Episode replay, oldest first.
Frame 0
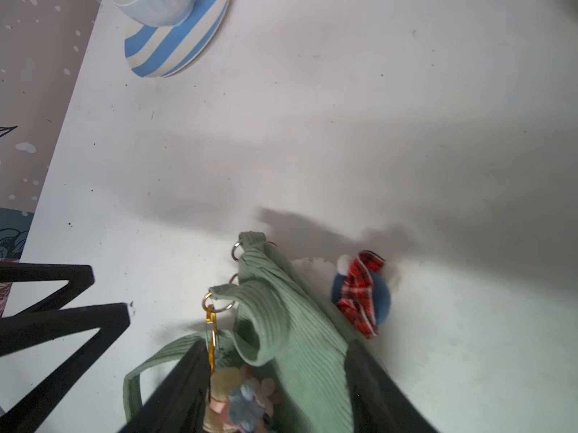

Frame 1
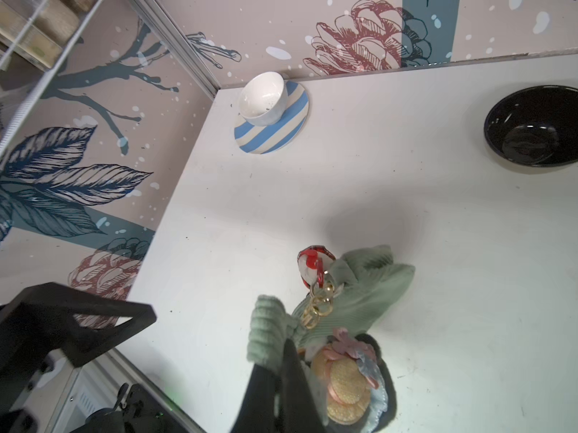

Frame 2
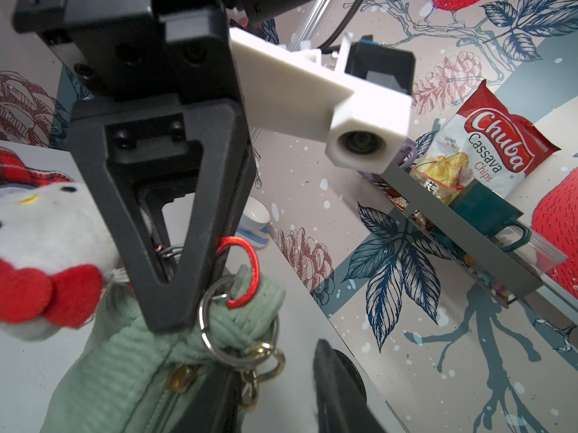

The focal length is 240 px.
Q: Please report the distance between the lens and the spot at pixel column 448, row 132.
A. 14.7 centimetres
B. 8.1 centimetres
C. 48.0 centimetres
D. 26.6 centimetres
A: C
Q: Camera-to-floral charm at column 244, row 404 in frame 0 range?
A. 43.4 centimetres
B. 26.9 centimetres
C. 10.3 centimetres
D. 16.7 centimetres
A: D
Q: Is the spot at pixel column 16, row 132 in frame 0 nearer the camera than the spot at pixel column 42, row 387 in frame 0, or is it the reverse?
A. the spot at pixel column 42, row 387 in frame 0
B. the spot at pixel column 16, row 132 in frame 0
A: A
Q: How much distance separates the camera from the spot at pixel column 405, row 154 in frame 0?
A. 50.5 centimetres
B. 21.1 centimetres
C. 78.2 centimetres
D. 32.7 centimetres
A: B
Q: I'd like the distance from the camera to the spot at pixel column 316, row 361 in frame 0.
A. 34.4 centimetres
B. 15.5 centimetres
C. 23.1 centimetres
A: B
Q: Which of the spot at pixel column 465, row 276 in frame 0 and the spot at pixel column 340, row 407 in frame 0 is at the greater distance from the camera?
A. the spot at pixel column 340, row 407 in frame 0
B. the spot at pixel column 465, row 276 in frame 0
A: B
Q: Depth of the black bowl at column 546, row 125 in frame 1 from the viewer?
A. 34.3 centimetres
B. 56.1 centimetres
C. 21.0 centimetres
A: A
